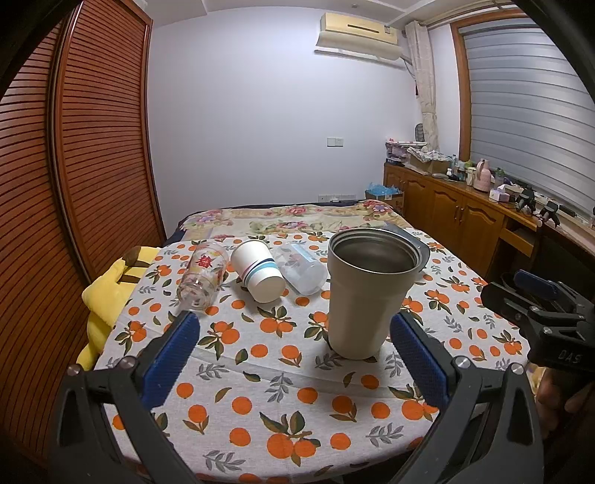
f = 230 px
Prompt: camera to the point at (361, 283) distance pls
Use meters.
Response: 0.18

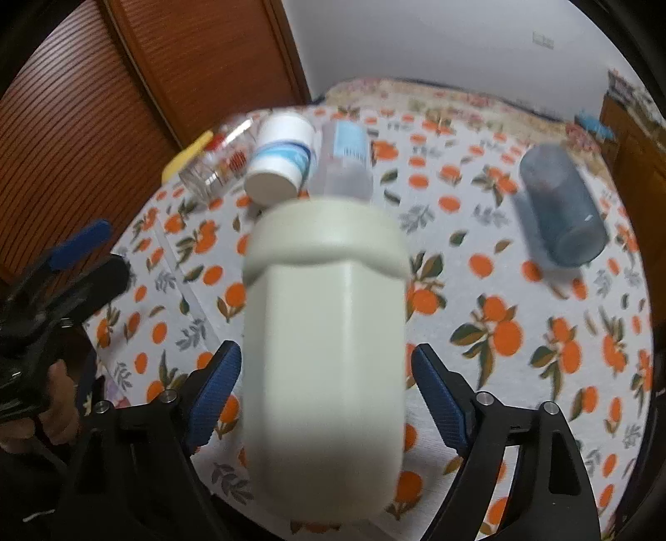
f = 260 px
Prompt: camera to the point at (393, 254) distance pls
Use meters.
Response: 0.11

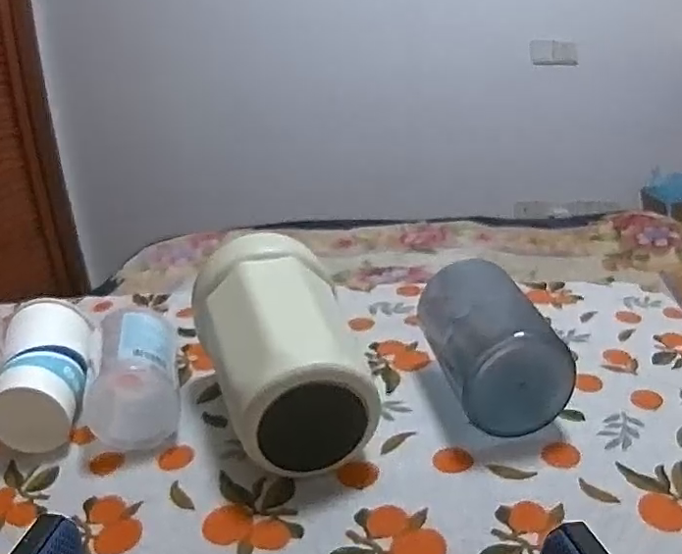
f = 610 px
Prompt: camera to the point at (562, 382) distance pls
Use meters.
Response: 0.29

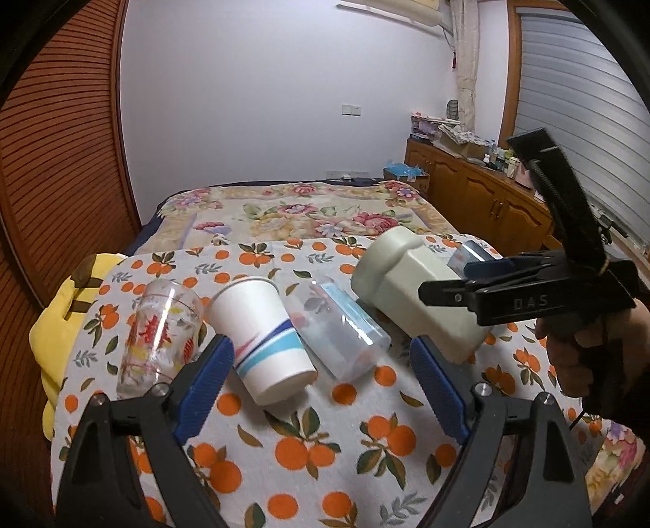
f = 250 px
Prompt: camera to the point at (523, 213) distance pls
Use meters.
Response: 1.05

